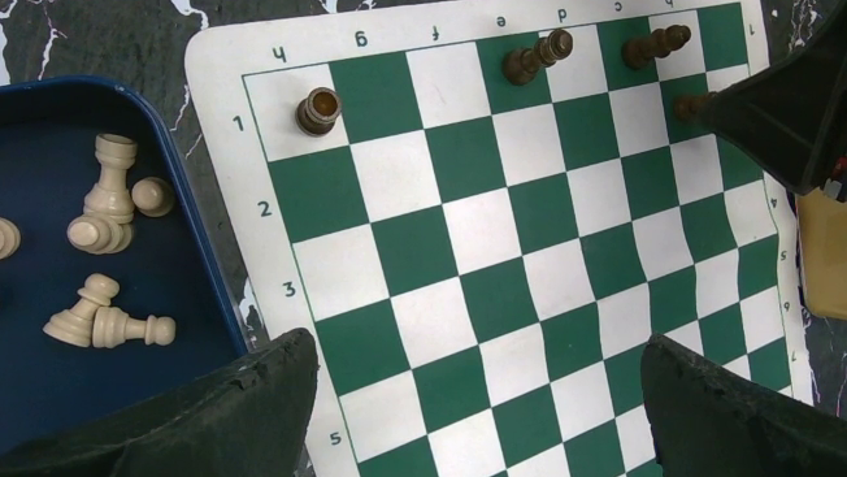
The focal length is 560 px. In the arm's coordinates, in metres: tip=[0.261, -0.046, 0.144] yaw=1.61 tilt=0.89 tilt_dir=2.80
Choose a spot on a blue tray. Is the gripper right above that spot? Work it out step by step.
Blue tray: pixel (25, 390)
Spot straight below the gripper: (365, 296)
Gap right in the picture ≈ -0.132 m
Gap up in the picture ≈ -0.032 m
Picture right, in the arm's axes = (cos(yaw), sin(yaw)) = (cos(1.61), sin(1.61)) = (-0.039, 0.999)
Picture up, in the arm's axes = (-sin(yaw), cos(yaw)) = (-0.999, -0.039)
Move = gap right * picture right + gap up * picture up = -0.132 * (-0.039, 0.999) + (-0.032) * (-0.999, -0.039) = (0.037, -0.131) m
Target = tip + move = (0.261, -0.046) + (0.037, -0.131) = (0.298, -0.177) m
Length of the move = sqrt(0.037^2 + (-0.131)^2) = 0.136 m
Lined up (within 0.02 m)? 0.136 >= 0.02, so no
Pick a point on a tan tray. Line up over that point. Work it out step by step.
Tan tray: pixel (843, 265)
Spot straight below the gripper: (365, 296)
Gap right in the picture ≈ 0.303 m
Gap up in the picture ≈ 0.010 m
Picture right, in the arm's axes = (cos(yaw), sin(yaw)) = (cos(1.61), sin(1.61)) = (-0.039, 0.999)
Picture up, in the arm's axes = (-sin(yaw), cos(yaw)) = (-0.999, -0.039)
Move = gap right * picture right + gap up * picture up = 0.303 * (-0.039, 0.999) + 0.010 * (-0.999, -0.039) = (-0.022, 0.302) m
Target = tip + move = (0.261, -0.046) + (-0.022, 0.302) = (0.239, 0.256) m
Length of the move = sqrt((-0.022)^2 + 0.302^2) = 0.303 m
Already lined up (within 0.02 m)? 0.303 >= 0.02, so no
